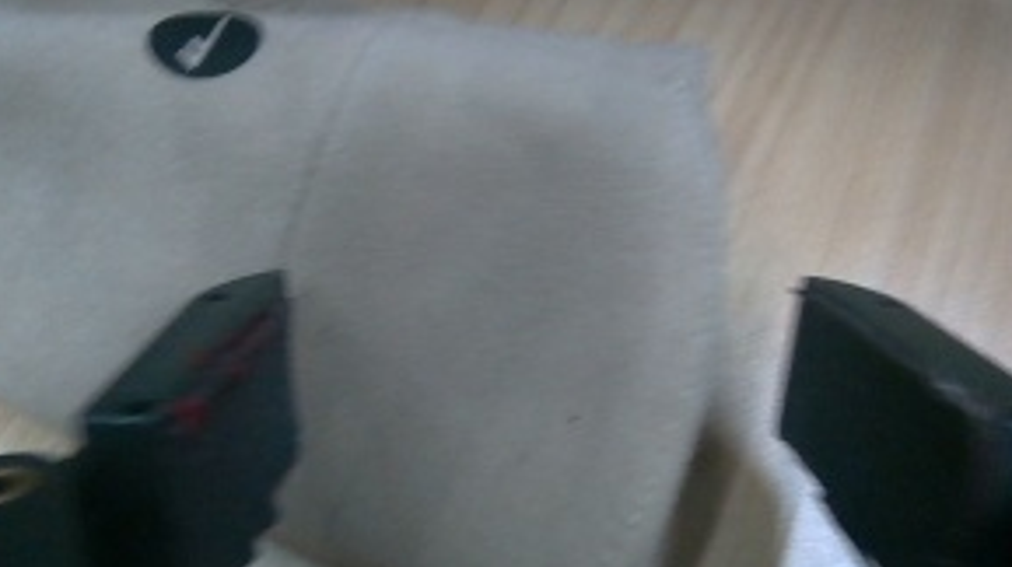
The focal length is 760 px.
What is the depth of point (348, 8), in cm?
15.0
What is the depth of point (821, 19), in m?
0.146
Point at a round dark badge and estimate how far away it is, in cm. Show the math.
Position in the image: (187, 47)
Endpoints: (152, 50), (256, 40)
Apparent span = √((256 - 152)² + (50 - 40)²) = 104 px
Physical span ≈ 1.6 cm
Distance = focal length · physical span / apparent span = 760 · 1.6 / 104 = 11.7 cm
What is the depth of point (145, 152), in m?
0.114
